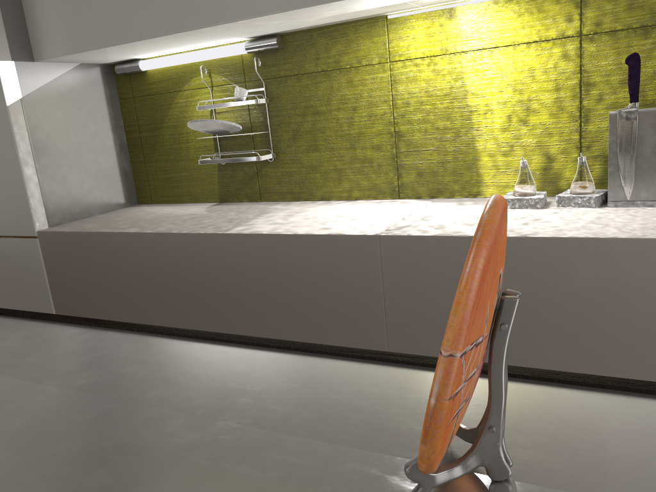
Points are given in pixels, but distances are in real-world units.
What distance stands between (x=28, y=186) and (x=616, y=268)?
1.75 m

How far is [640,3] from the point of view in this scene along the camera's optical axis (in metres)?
1.37

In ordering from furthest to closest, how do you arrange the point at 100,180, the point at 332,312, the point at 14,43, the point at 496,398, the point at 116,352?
the point at 100,180 → the point at 14,43 → the point at 332,312 → the point at 116,352 → the point at 496,398

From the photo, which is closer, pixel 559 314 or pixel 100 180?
pixel 559 314

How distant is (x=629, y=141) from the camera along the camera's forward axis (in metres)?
1.32

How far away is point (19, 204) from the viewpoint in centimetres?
190

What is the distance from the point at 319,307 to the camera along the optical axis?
146 centimetres

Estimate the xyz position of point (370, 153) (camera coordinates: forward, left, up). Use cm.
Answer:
(179, -13, 29)

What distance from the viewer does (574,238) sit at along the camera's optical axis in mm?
1138

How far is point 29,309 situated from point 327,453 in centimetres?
192

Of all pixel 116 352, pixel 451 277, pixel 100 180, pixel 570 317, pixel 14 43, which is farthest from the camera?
pixel 100 180

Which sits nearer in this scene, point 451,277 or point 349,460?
point 349,460

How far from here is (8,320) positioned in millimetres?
836

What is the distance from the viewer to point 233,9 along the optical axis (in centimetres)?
150

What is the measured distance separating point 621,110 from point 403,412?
1.13 m

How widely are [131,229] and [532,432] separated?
1.54m

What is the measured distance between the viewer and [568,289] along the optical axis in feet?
3.84

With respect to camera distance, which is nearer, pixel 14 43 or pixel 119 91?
pixel 14 43

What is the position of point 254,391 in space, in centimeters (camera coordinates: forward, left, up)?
(54, 7, -14)

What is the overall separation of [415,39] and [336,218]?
1.87 ft

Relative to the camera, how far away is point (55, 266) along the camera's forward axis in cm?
191

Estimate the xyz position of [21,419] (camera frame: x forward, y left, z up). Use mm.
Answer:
(536, 289, -164)

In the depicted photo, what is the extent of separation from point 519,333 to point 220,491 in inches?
38.2
